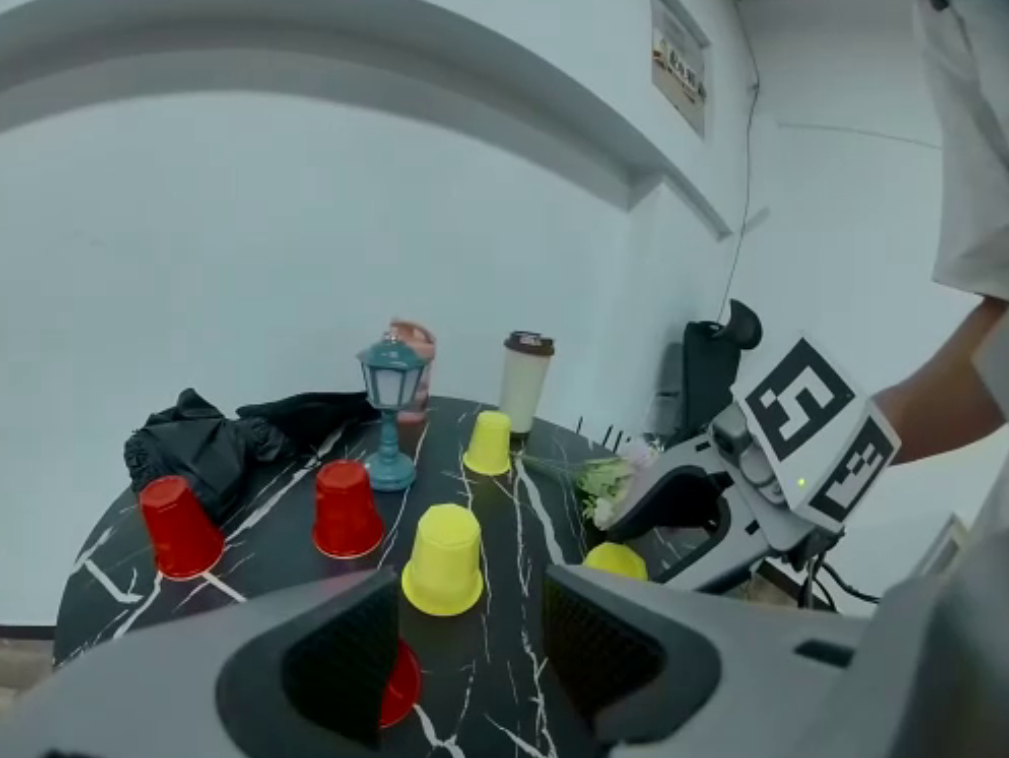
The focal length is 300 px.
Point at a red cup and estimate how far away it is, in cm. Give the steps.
Pixel: (348, 525)
Edge pixels: (317, 509), (374, 509)
Span in pixels = 374 - 317 = 57 px
True span ≈ 5.4 cm
Distance = focal length × true span / span in pixels = 300 × 5.4 / 57 = 28.4 cm
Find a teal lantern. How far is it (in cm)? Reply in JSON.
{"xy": [392, 366], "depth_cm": 31.9}
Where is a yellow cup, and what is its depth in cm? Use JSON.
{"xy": [443, 574], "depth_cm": 22.6}
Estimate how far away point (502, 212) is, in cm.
66.0
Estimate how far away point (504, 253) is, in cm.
70.9
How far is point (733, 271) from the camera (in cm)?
103.1
